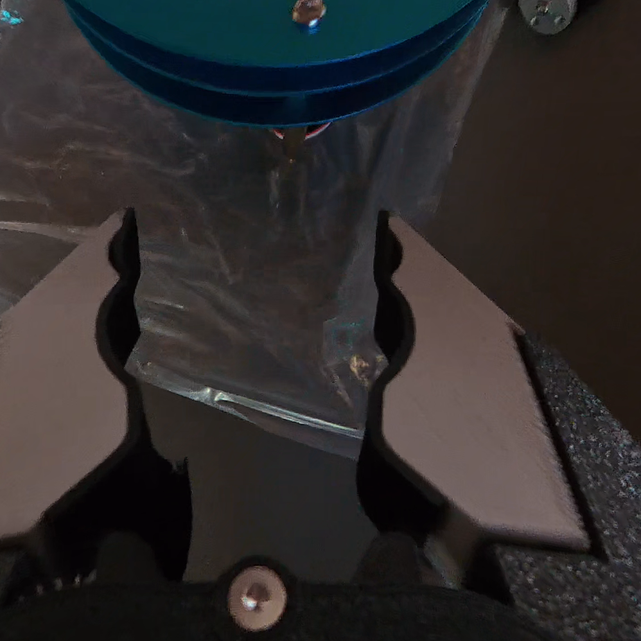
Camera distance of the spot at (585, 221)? 17.9 cm
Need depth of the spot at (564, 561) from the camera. 6.6 cm
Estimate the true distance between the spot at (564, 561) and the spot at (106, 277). 8.5 cm
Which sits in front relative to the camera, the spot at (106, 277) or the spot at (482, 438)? the spot at (482, 438)
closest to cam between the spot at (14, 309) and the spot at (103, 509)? the spot at (103, 509)
